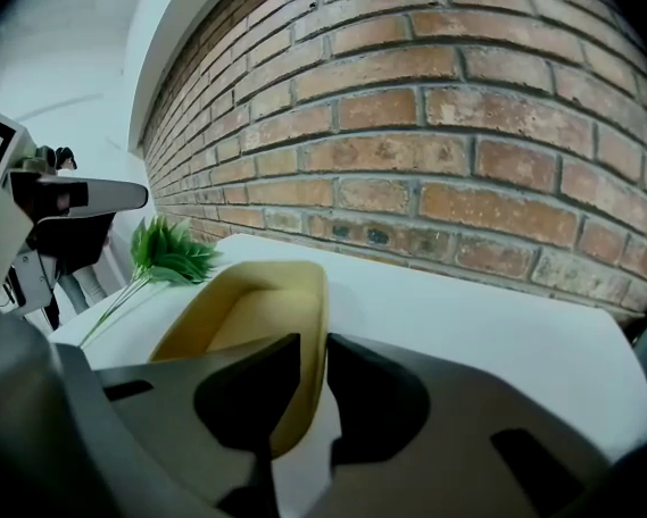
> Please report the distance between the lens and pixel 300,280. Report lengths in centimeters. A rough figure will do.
about 17 cm
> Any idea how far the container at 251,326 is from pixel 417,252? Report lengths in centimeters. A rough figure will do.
about 23 cm
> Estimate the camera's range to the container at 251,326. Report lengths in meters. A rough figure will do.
about 0.15 m
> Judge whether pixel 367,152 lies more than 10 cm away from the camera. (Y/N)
Y
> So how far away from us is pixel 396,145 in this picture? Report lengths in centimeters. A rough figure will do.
about 18 cm
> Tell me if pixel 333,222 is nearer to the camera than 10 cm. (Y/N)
N
